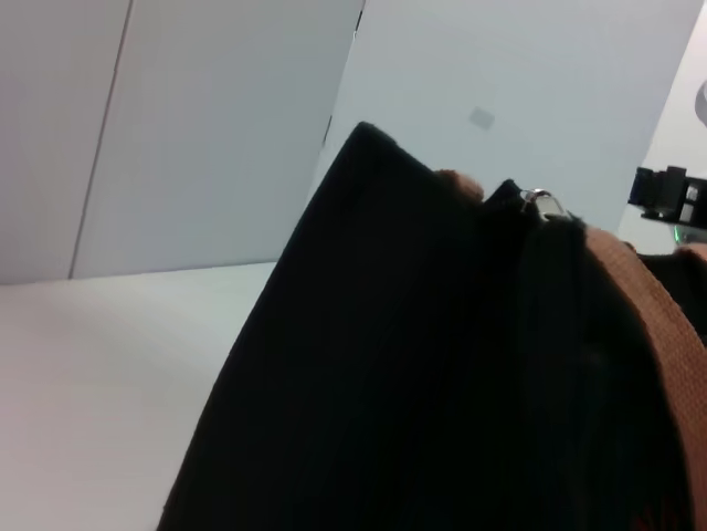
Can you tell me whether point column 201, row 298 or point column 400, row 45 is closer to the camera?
point column 201, row 298
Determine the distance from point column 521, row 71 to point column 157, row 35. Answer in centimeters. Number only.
47.3
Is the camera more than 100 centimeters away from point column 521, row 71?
No
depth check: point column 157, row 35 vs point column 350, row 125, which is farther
point column 350, row 125
